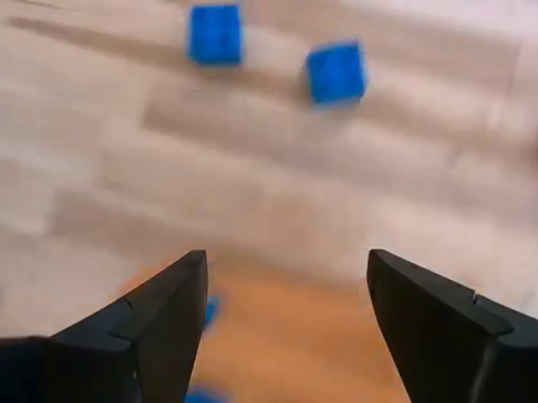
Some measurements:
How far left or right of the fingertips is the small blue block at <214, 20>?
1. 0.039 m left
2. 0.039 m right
1

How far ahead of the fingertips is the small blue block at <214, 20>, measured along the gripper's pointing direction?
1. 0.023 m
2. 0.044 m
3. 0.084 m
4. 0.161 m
4

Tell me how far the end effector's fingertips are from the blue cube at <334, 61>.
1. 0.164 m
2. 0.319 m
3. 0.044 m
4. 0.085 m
1

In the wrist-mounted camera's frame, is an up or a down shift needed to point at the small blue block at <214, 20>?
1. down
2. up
2

